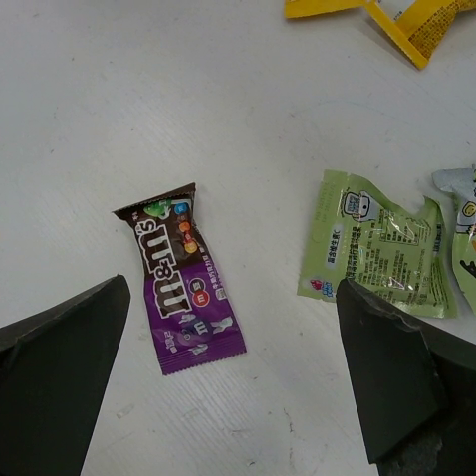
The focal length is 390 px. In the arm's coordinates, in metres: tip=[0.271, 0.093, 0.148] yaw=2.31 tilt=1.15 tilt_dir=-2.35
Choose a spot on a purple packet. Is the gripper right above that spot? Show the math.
Purple packet: pixel (183, 289)
Spot straight below the gripper: (259, 316)
Offset right in the image ≈ -0.052 m
Offset up in the image ≈ 0.017 m
Image right, in the arm's axes = (cos(yaw), sin(yaw)) = (cos(2.31), sin(2.31)) = (-0.674, 0.739)
Image up, in the arm's axes = (-sin(yaw), cos(yaw)) = (-0.739, -0.674)
Move = offset right · image right + offset up · image up = -0.052 · (-0.674, 0.739) + 0.017 · (-0.739, -0.674) = (0.022, -0.050) m
Target = tip + move = (0.271, 0.093) + (0.022, -0.050) = (0.293, 0.043) m
Distance to move = √(0.022² + (-0.050)²) = 0.055 m
Lined up (within 0.02 m)? 0.055 ≥ 0.02, so no
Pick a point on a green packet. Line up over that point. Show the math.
Green packet: pixel (377, 259)
Spot straight below the gripper: (259, 316)
Offset right in the image ≈ 0.082 m
Offset up in the image ≈ 0.036 m
Image right, in the arm's axes = (cos(yaw), sin(yaw)) = (cos(2.31), sin(2.31)) = (-0.674, 0.739)
Image up, in the arm's axes = (-sin(yaw), cos(yaw)) = (-0.739, -0.674)
Move = offset right · image right + offset up · image up = 0.082 · (-0.674, 0.739) + 0.036 · (-0.739, -0.674) = (-0.082, 0.036) m
Target = tip + move = (0.271, 0.093) + (-0.082, 0.036) = (0.189, 0.129) m
Distance to move = √((-0.082)² + 0.036²) = 0.090 m
Lined up before moving (within 0.02 m)? 0.090 ≥ 0.02, so no
